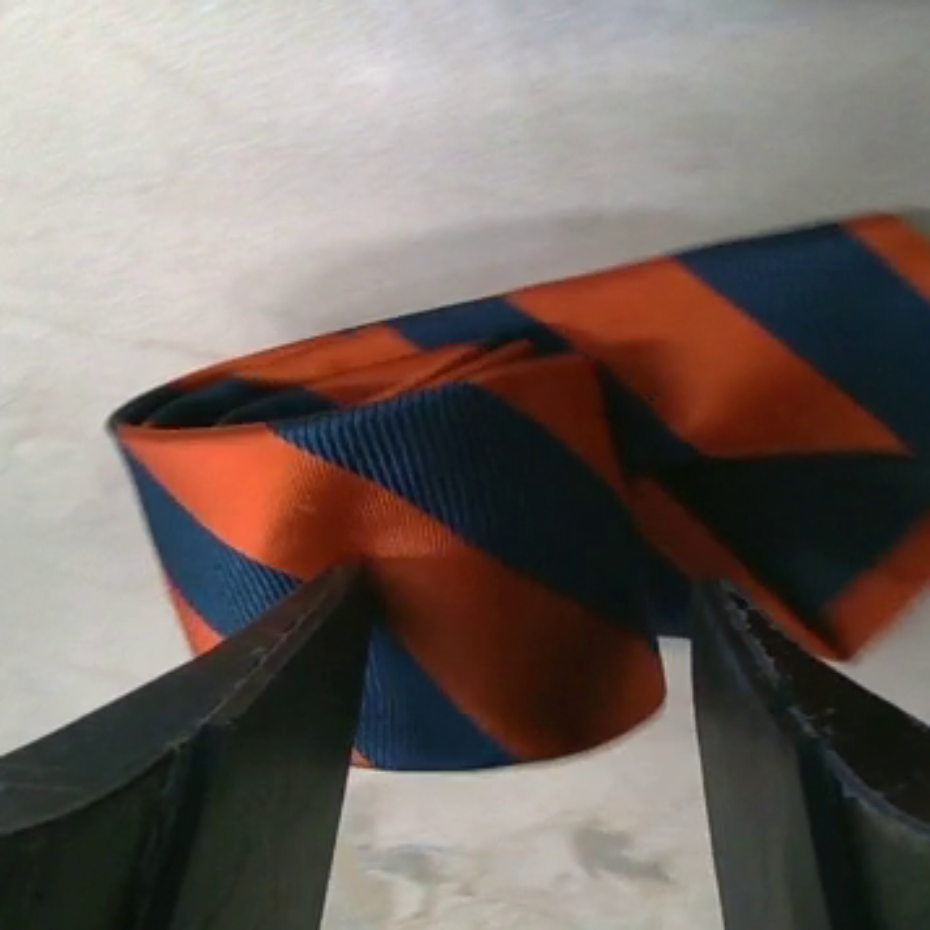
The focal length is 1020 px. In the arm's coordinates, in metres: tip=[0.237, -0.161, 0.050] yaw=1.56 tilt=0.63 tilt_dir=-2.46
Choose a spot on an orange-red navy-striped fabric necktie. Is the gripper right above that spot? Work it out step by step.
Orange-red navy-striped fabric necktie: at (759, 415)
Spot straight below the gripper: (526, 598)
Gap right in the image ≈ 0.025 m
Gap up in the image ≈ 0.022 m
Image right, in the arm's axes = (cos(yaw), sin(yaw)) = (cos(1.56), sin(1.56)) = (0.011, 1.000)
Image up, in the arm's axes = (-sin(yaw), cos(yaw)) = (-1.000, 0.011)
Move = gap right × image right + gap up × image up = 0.025 × (0.011, 1.000) + 0.022 × (-1.000, 0.011) = (-0.022, 0.025) m
Target = tip + move = (0.237, -0.161) + (-0.022, 0.025) = (0.215, -0.136) m
Distance to move = √((-0.022)² + 0.025²) = 0.033 m
Lined up (within 0.02 m)? 0.033 ≥ 0.02, so no
